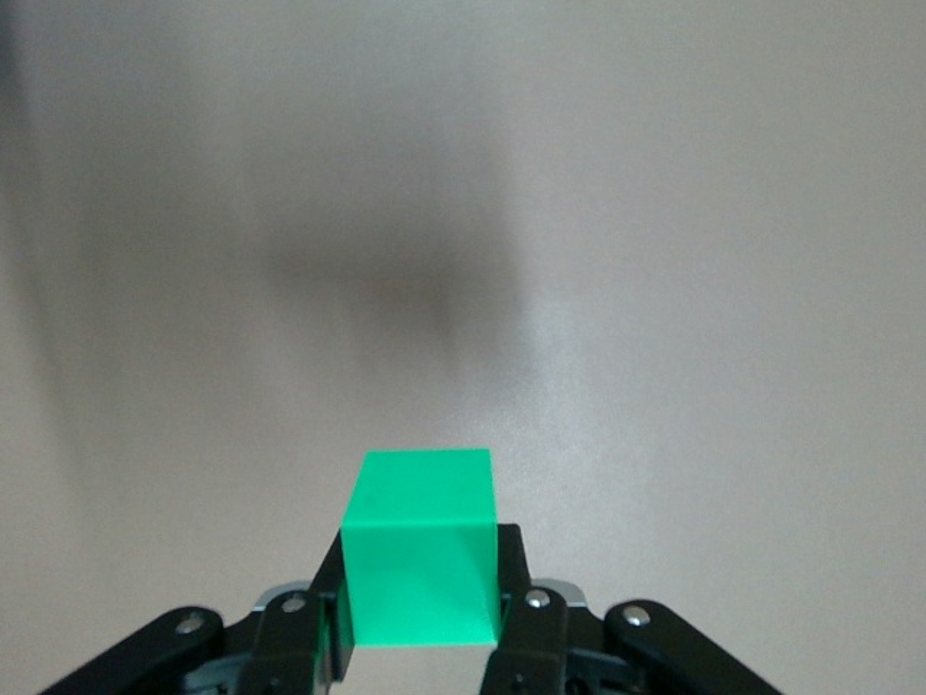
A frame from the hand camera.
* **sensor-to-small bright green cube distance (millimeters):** 120
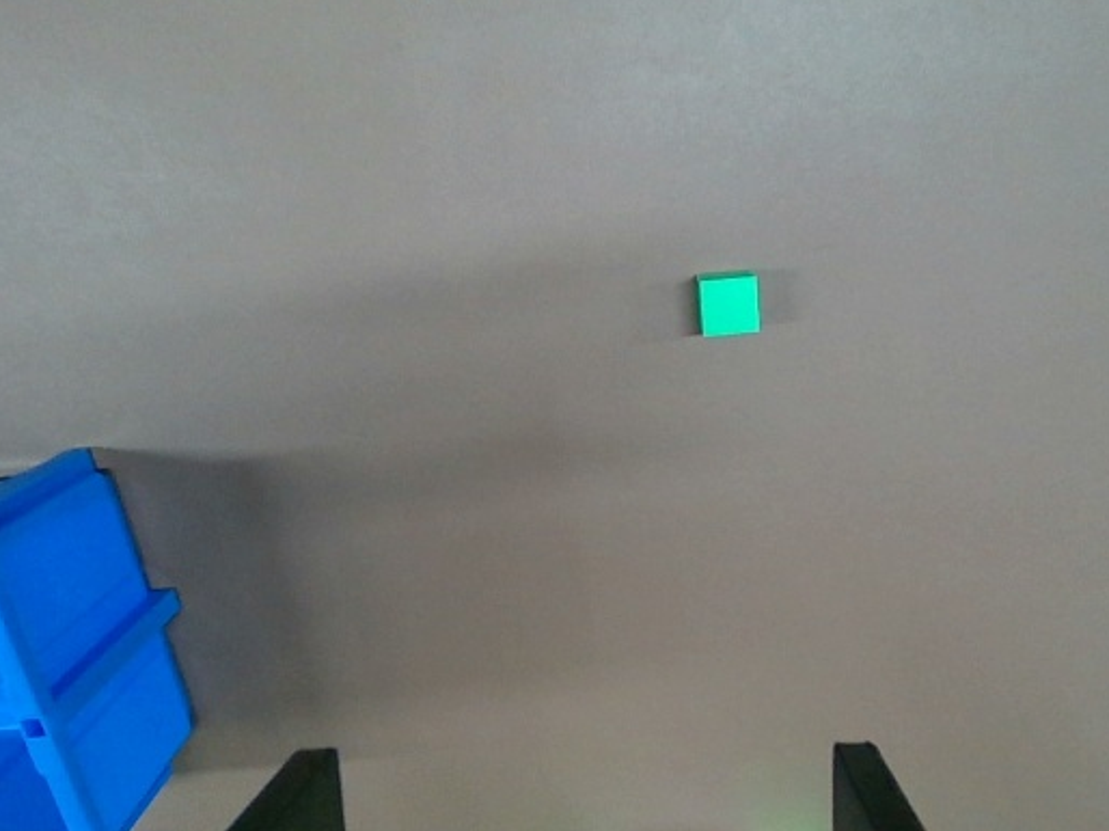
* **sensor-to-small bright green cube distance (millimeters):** 515
